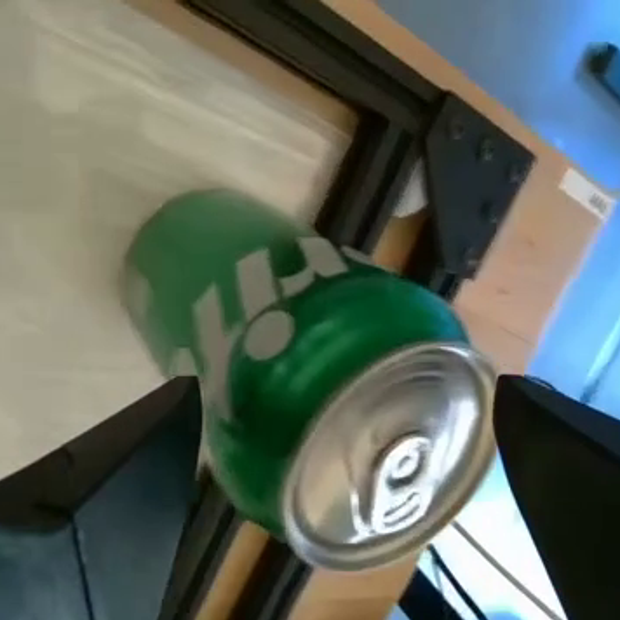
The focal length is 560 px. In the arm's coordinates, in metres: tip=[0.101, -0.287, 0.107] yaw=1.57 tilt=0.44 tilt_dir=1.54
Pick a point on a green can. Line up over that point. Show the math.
Green can: pixel (302, 410)
Going straight down, the gripper lands at: (352, 405)
Error right in the picture: about -0.012 m
Error up in the picture: about 0.004 m
Picture right, in the arm's axes = (cos(yaw), sin(yaw)) = (cos(1.57), sin(1.57)) = (0.001, 1.000)
Picture up, in the arm's axes = (-sin(yaw), cos(yaw)) = (-1.000, 0.001)
Move = error right * picture right + error up * picture up = -0.012 * (0.001, 1.000) + 0.004 * (-1.000, 0.001) = (-0.004, -0.012) m
Target = tip + move = (0.101, -0.287) + (-0.004, -0.012) = (0.097, -0.299) m
Length of the move = sqrt((-0.004)^2 + (-0.012)^2) = 0.013 m
Already lined up (within 0.02 m)? 0.013 < 0.02, so yes
